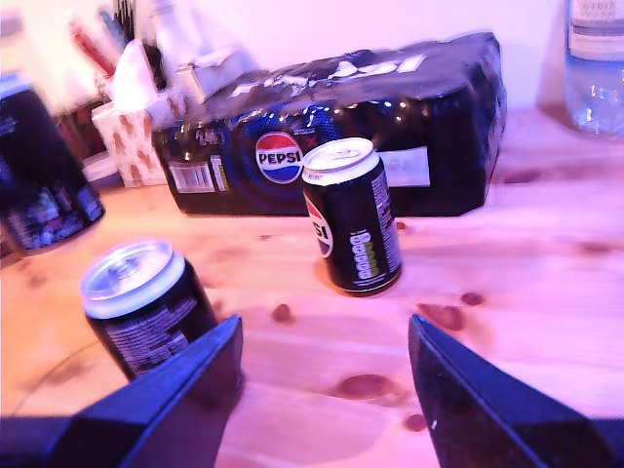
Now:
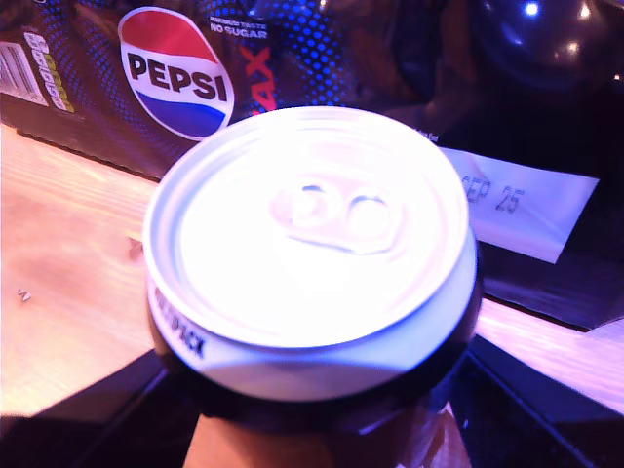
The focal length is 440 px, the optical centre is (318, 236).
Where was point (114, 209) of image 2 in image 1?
[249, 228]
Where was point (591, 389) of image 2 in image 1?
[458, 228]
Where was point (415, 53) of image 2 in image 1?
[362, 124]
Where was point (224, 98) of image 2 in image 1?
[299, 160]
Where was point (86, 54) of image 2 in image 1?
[240, 159]
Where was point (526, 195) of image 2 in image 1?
[409, 160]
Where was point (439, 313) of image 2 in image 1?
[367, 159]
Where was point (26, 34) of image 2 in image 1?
[211, 159]
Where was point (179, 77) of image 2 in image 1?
[281, 157]
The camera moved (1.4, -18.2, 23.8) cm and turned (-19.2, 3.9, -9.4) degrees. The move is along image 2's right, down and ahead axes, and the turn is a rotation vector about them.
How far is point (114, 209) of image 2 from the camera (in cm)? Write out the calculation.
Match in image 1: (249, 228)
Lens distortion: small
With the camera's turn undone = (249, 228) rotated by (19.2, -3.9, 9.4) degrees = (227, 58)
Shift in y = 58 - 209 = -151 px
Pixels from centre = 58 - 236 = -178 px
Depth = (focal length * move down - pixels from centre * move ahead) / shift = (440 * (-18.2) - (-178) * 23.8) / (-151) = (-8008 - (-4236.4)) / (-151) = -3771.6 / (-151) = 25.0 cm
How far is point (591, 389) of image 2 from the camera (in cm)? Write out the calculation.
Match in image 1: (458, 228)
Lens distortion: small
With the camera's turn undone = (458, 228) rotated by (19.2, -3.9, 9.4) degrees = (444, 98)
Shift in y = 98 - 389 = -291 px
Pixels from centre = 98 - 236 = -138 px
Depth = (focal length * move down - pixels from centre * move ahead) / shift = (440 * (-18.2) - (-138) * 23.8) / (-291) = (-8008 - (-3284.4)) / (-291) = -4723.6 / (-291) = 16.2 cm
